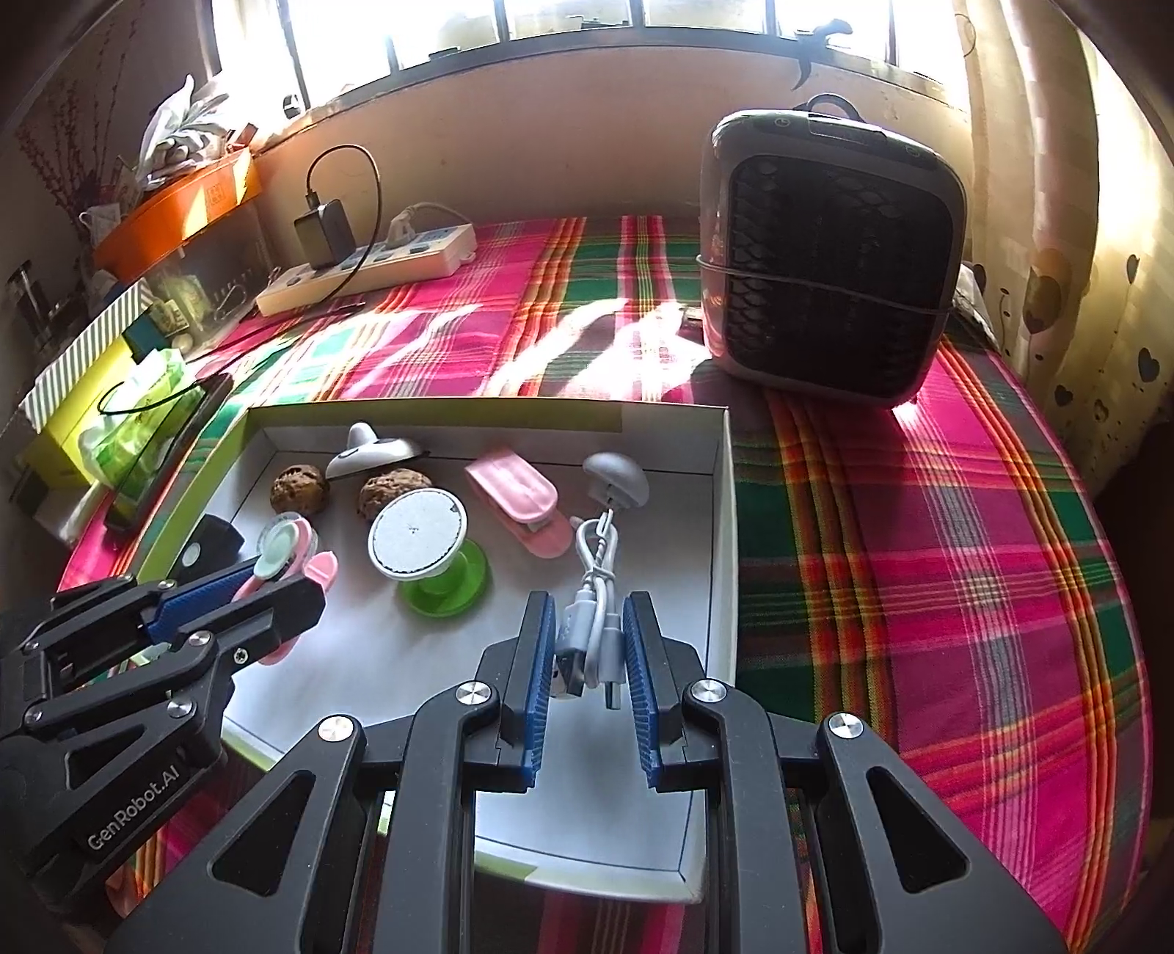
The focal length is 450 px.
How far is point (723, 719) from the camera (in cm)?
7.1
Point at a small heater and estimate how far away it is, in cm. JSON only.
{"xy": [833, 227], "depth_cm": 13.0}
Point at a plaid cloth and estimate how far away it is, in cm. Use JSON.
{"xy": [931, 581], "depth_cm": 13.3}
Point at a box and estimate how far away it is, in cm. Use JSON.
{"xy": [593, 829], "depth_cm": 10.1}
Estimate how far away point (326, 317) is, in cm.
33.3
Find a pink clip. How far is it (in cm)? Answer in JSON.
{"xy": [507, 481], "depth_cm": 15.2}
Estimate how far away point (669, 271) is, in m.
0.305
